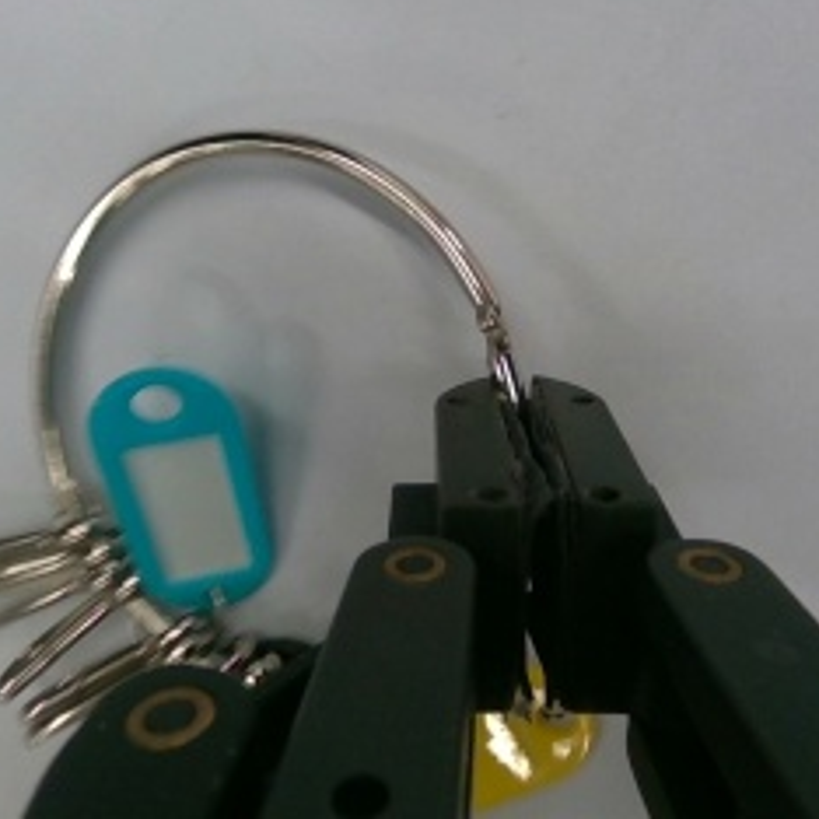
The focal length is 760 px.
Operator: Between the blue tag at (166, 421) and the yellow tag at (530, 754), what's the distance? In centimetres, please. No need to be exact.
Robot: Around 8 centimetres.
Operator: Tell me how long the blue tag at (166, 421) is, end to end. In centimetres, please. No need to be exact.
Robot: Around 4 centimetres.
